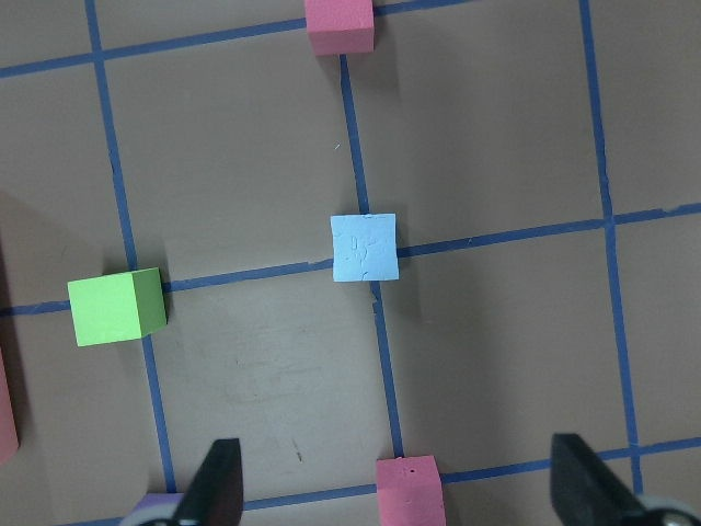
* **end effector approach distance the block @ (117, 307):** 0.297 meters.
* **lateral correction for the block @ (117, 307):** Left.
